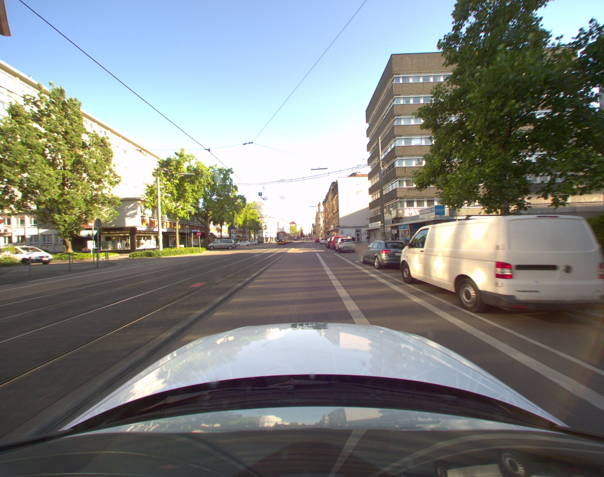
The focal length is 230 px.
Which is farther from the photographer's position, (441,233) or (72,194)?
(72,194)

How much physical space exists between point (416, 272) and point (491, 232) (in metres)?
2.89

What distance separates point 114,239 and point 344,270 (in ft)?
160

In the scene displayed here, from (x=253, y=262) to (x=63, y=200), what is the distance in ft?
86.9

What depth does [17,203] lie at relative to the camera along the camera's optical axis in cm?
2536

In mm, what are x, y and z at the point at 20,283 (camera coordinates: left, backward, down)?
(13322, -10522, 2108)

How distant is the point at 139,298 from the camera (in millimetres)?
5836

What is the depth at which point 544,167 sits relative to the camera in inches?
345

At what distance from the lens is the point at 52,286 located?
8.75 m

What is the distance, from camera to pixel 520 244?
3957 mm

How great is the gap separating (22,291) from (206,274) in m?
5.95

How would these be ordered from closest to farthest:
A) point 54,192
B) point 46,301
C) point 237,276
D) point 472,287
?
point 472,287 < point 46,301 < point 237,276 < point 54,192

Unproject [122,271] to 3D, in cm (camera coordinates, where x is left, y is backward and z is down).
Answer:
(1054, -1299, 194)

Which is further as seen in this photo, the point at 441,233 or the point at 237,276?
the point at 237,276

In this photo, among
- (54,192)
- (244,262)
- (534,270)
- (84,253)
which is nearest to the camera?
(534,270)

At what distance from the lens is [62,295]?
6313 mm

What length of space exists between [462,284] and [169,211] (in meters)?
38.3

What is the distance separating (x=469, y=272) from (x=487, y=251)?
0.60 m

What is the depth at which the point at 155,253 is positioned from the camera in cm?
2772

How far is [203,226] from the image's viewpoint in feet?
182

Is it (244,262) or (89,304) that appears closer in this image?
(89,304)

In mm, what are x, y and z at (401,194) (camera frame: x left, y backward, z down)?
(-13512, -31972, -5908)

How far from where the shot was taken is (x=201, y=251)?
32729 millimetres
